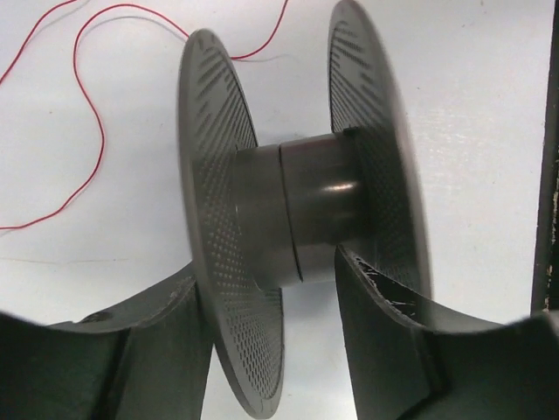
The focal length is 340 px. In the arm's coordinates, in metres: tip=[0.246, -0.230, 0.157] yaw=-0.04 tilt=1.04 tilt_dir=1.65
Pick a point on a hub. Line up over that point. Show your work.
Hub: pixel (306, 210)
Where the gripper would land: (283, 253)
Error right in the picture ~ 0.011 m
Error up in the picture ~ 0.019 m
Picture right, in the arm's axes = (cos(yaw), sin(yaw)) = (cos(-0.04), sin(-0.04)) = (0.999, -0.040)
Picture up, in the arm's axes = (-sin(yaw), cos(yaw)) = (0.040, 0.999)
Move = error right * picture right + error up * picture up = 0.011 * (0.999, -0.040) + 0.019 * (0.040, 0.999) = (0.012, 0.019) m
Goal = tip + move = (0.246, -0.230) + (0.012, 0.019) = (0.258, -0.211) m
Length of the move = sqrt(0.012**2 + 0.019**2) = 0.022 m
Already lined up (within 0.02 m)? 0.022 >= 0.02, so no
